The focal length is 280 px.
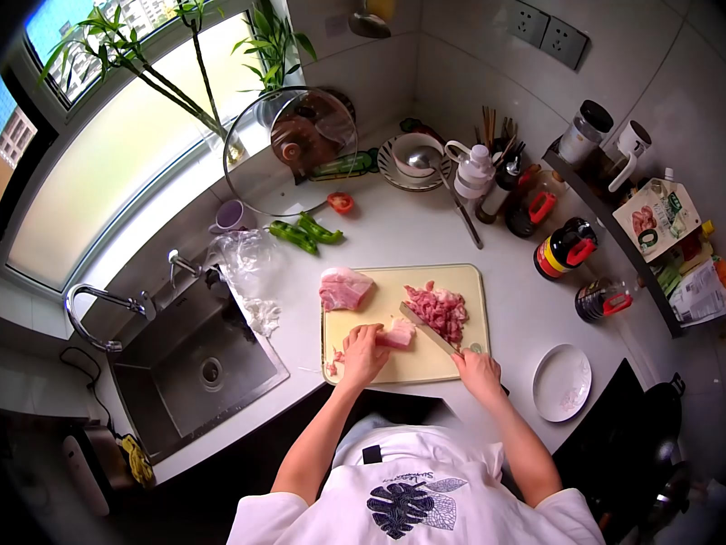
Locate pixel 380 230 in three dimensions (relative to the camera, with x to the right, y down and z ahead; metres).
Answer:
(0.044, -0.109, 0.718)

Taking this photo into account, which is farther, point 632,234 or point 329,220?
point 329,220

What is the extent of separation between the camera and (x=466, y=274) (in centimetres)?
65.5

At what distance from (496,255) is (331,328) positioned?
0.466m

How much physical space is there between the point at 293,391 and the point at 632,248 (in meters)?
0.807

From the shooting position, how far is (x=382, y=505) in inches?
8.53

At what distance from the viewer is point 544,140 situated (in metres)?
0.531

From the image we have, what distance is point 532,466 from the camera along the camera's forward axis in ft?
1.001

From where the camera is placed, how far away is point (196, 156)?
662mm

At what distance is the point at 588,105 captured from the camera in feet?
0.951

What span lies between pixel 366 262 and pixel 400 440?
1.377 feet

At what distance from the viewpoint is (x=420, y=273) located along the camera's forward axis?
67.7 cm

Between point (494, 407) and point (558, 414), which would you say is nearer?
point (494, 407)

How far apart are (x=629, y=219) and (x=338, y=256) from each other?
2.212 ft

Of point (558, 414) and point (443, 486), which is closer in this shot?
point (443, 486)

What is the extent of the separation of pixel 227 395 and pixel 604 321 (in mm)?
1210

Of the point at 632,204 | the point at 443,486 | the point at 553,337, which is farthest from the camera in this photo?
the point at 553,337

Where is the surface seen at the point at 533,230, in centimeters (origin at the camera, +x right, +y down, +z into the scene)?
(47.5, -11.8, 67.2)

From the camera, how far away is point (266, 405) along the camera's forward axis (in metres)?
0.607

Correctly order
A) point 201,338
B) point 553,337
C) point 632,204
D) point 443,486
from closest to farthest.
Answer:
point 443,486, point 632,204, point 553,337, point 201,338

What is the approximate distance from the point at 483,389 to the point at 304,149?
0.728 metres

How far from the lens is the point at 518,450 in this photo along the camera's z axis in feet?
1.118

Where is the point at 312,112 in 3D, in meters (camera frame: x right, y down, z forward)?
(-0.129, -0.389, 0.594)
